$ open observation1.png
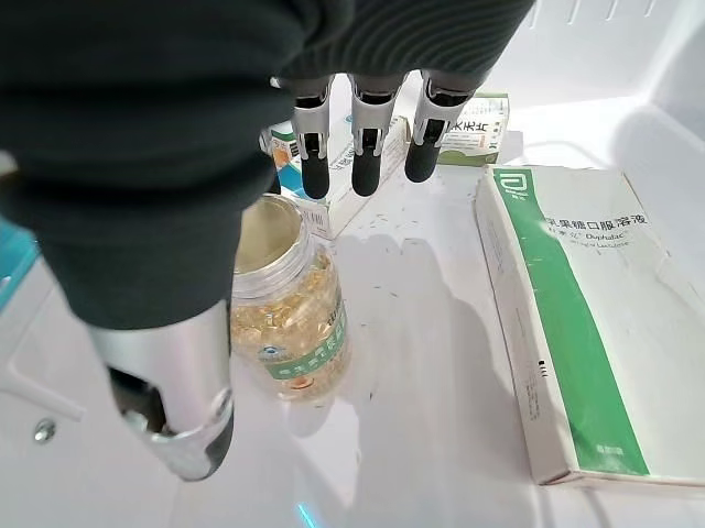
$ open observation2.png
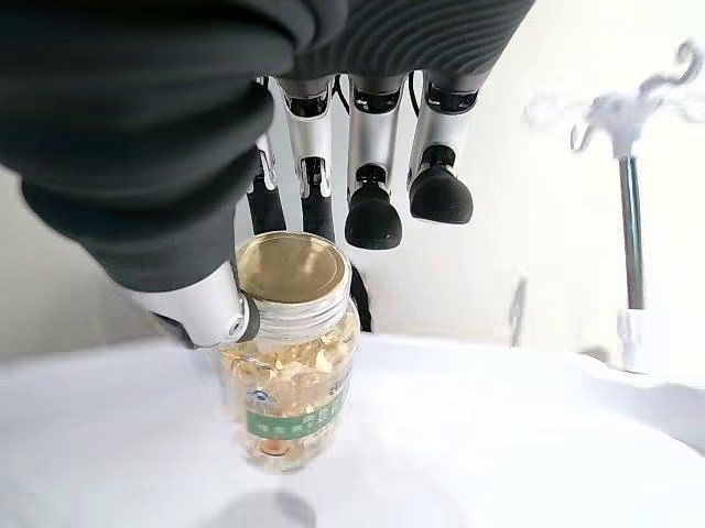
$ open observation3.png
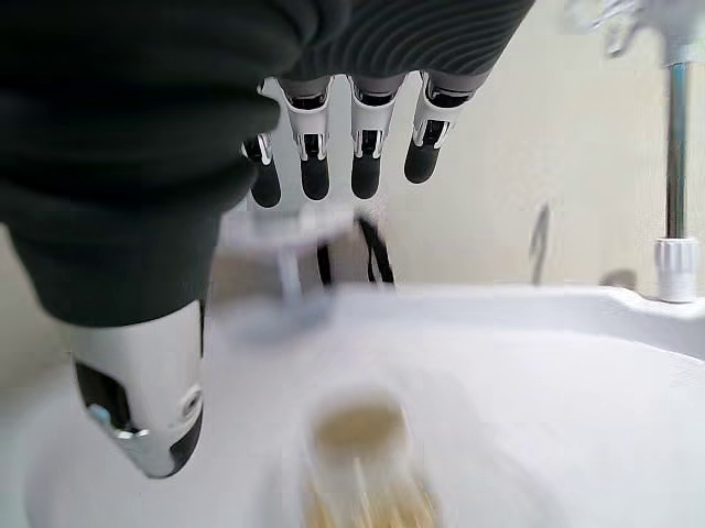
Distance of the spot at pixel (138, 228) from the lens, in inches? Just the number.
2

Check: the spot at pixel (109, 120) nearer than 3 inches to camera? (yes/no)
Yes

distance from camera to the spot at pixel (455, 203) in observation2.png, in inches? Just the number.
4

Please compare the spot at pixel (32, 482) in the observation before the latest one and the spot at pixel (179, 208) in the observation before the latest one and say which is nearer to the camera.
spot at pixel (179, 208) in the observation before the latest one

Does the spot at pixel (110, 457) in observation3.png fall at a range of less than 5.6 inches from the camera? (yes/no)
No

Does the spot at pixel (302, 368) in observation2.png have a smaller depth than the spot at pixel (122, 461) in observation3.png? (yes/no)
Yes

